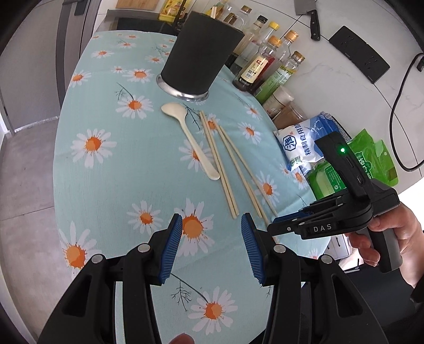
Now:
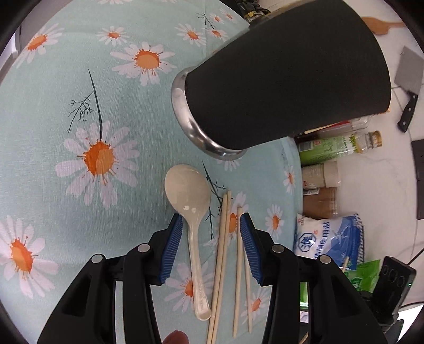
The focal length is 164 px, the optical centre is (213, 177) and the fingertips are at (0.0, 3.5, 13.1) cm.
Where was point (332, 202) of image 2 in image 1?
[293, 111]
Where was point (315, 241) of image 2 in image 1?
[295, 139]
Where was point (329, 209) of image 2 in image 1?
[293, 116]
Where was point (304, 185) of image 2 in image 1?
[269, 113]
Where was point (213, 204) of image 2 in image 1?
[194, 116]
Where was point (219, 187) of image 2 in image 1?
[195, 110]
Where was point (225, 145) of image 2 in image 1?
[193, 93]
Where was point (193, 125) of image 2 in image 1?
[172, 90]
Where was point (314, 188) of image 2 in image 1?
[277, 111]
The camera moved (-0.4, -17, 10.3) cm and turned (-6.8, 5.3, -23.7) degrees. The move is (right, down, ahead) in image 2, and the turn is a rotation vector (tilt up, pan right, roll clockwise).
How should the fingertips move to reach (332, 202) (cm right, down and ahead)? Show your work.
Match in image 1: (293, 111)
Lens distortion: too large to triangulate
Depth ≈ 25.1 cm
Right of the camera ≈ 22.9 cm
Down from the camera ≈ 4.9 cm
From the fingertips = (right, down, depth) - fingertips = (22.9, 4.9, 25.1) - (0.0, 3.5, 13.1) = (22.9, 1.4, 12.0) cm
Between the fingers? no
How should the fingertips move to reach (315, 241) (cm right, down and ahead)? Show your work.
Match in image 1: (295, 139)
Lens distortion: too large to triangulate
Depth ≈ 24.8 cm
Right of the camera ≈ 19.2 cm
Down from the camera ≈ 12.1 cm
From the fingertips = (right, down, depth) - fingertips = (19.2, 12.1, 24.8) - (0.0, 3.5, 13.1) = (19.2, 8.6, 11.7) cm
Between the fingers? no
